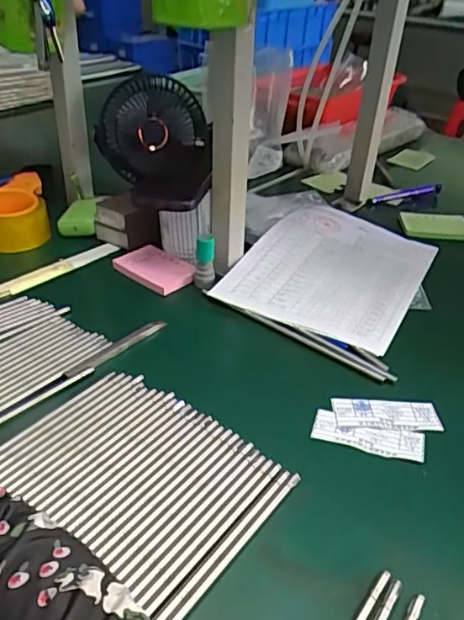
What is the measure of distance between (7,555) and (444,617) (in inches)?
11.00

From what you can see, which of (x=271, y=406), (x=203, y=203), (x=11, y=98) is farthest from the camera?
(x=11, y=98)

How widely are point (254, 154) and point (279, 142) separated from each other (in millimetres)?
99

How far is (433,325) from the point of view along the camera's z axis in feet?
2.17

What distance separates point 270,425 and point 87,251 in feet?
1.27

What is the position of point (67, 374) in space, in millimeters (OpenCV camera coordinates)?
(-159, 63, 540)

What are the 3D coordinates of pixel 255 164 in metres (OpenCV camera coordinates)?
(0.041, -0.247, 1.006)

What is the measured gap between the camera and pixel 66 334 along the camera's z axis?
23.52 inches

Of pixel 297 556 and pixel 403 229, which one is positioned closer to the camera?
pixel 297 556

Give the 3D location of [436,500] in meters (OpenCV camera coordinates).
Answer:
(0.163, 0.152, 0.441)

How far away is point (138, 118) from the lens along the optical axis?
0.79 meters

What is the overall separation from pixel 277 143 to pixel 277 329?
1.791 feet

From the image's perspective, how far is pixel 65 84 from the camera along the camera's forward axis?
74.5 centimetres

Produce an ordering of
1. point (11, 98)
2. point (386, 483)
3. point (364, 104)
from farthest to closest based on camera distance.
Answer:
point (11, 98), point (364, 104), point (386, 483)

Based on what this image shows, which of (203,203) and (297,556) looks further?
(203,203)

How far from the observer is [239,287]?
2.247 ft

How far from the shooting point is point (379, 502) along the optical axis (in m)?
0.44

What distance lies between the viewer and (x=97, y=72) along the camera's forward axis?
5.252 feet

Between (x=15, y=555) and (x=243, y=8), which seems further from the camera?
(x=243, y=8)

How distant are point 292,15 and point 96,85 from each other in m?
0.57

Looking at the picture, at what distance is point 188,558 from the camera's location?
38.1 cm

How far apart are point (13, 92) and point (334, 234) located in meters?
0.88

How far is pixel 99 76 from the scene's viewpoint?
5.344 ft
